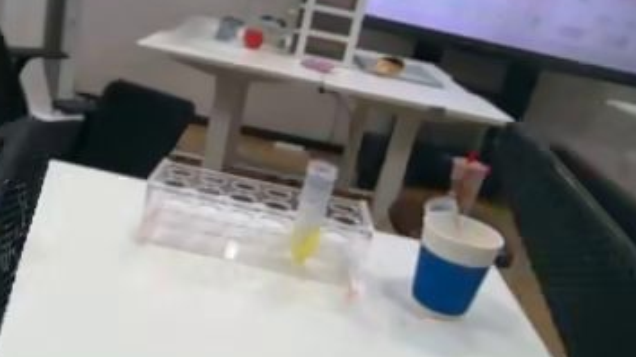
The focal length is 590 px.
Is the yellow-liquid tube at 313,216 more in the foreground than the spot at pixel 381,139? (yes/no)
yes
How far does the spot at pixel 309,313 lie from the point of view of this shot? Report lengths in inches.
22.4in or so.
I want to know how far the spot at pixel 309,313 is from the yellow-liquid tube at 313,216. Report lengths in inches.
Looks like 4.0in.
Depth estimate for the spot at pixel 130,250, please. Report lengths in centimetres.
Its depth is about 58.9cm.
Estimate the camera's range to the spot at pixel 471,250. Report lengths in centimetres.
It's roughly 58.2cm from the lens.
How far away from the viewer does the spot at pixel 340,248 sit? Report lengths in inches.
Maybe 26.1in.
